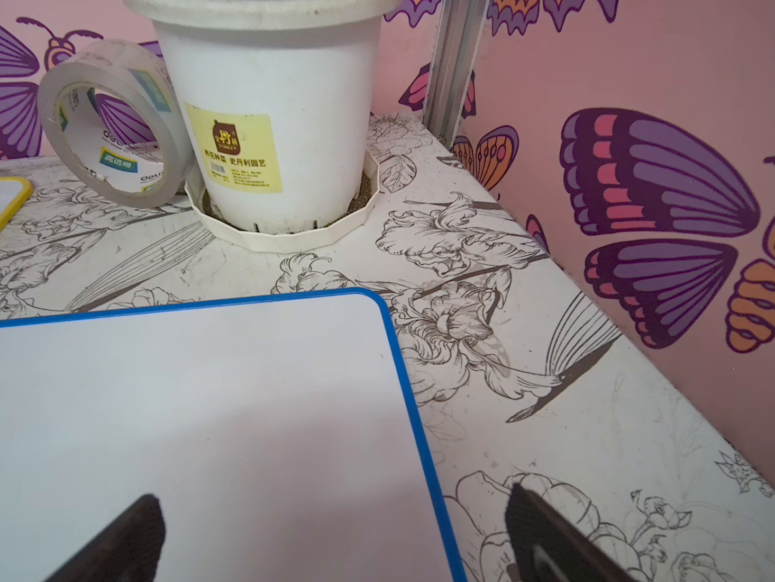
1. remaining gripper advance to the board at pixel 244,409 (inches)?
3.5 inches
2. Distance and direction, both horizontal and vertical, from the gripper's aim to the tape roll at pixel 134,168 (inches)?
left: 7.1 inches / up: 2.1 inches
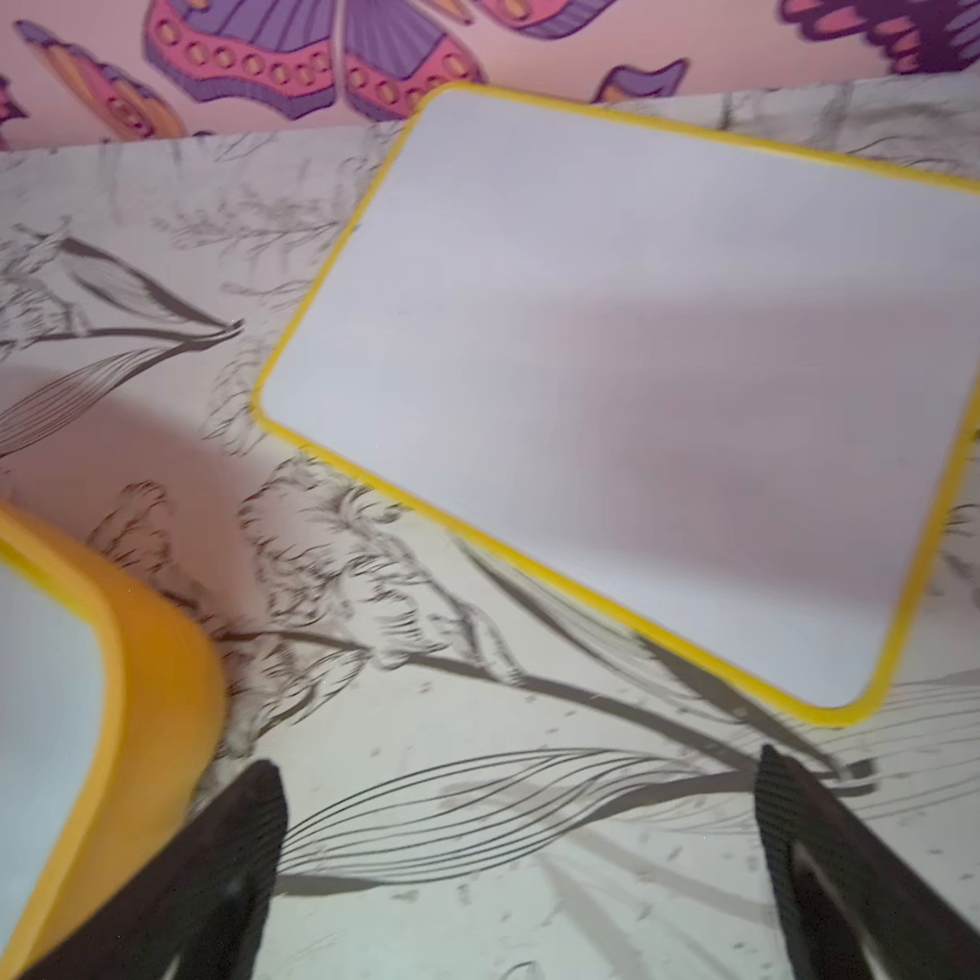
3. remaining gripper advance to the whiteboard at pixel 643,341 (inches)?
7.2 inches
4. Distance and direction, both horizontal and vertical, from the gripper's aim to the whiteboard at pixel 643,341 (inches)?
right: 2.1 inches / up: 1.2 inches
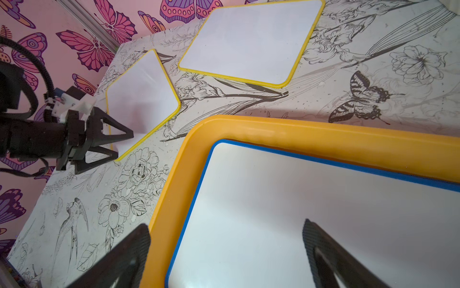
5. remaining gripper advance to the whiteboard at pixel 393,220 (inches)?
2.3 inches
